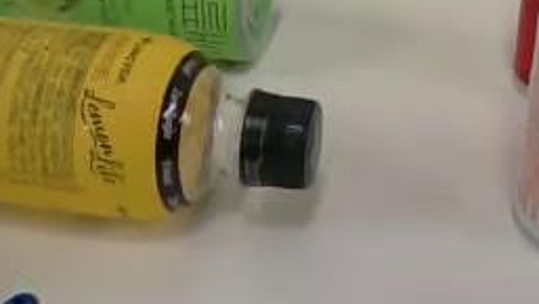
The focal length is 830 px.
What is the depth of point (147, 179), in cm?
25.2
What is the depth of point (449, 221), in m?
0.287
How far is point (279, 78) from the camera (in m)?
0.369
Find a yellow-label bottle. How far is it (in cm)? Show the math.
Pixel: (99, 122)
Opposite edges: (70, 210), (88, 27)
Apparent size = sqrt((88 - 70)^2 + (210 - 27)^2) = 184 px
Actual size: about 6.0 cm
Distance from the camera = focal length * actual size / apparent size = 830 * 6.0 / 184 = 27.1 cm
